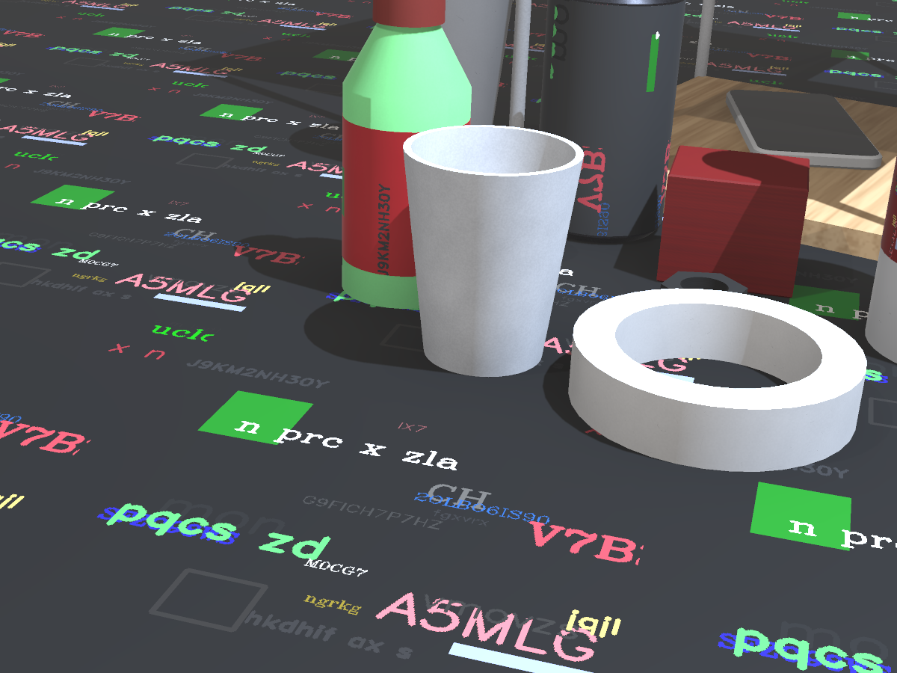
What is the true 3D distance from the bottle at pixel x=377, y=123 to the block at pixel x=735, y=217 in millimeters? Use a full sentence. The block at pixel x=735, y=217 lies at a distance from the bottle at pixel x=377, y=123 of about 169 millimeters.
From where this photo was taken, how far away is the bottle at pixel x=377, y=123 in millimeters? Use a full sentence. The bottle at pixel x=377, y=123 is at a depth of 537 millimeters.
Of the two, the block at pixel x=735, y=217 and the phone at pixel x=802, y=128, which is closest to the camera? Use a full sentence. Comparing the block at pixel x=735, y=217 and the phone at pixel x=802, y=128, the smaller distance from the camera belongs to the block.
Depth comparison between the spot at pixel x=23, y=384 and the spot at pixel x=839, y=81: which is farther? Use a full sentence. In this photo, of the spot at pixel x=23, y=384 and the spot at pixel x=839, y=81, the more distant one is the spot at pixel x=839, y=81.
